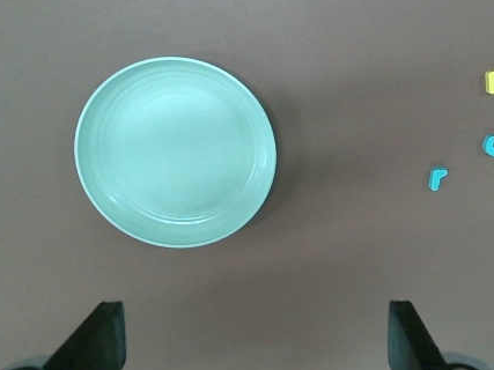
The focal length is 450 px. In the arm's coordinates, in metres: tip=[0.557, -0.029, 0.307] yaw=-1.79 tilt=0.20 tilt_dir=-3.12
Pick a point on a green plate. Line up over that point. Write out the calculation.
Green plate: pixel (175, 150)
Where the gripper would land: (260, 122)
Gap right in the image: about -0.090 m
Gap up in the image: about -0.030 m
Image right, in the arm's axes = (cos(yaw), sin(yaw)) = (cos(-1.79), sin(-1.79)) = (-0.217, -0.976)
Image up, in the arm's axes = (-sin(yaw), cos(yaw)) = (0.976, -0.217)
Move = gap right * image right + gap up * image up = -0.090 * (-0.217, -0.976) + (-0.030) * (0.976, -0.217) = (-0.010, 0.094) m
New position = tip + move = (0.557, -0.029) + (-0.010, 0.094) = (0.547, 0.065) m
Distance to move = sqrt((-0.010)^2 + 0.094^2) = 0.095 m
Lined up to begin with (within 0.02 m)? 0.095 >= 0.02, so no
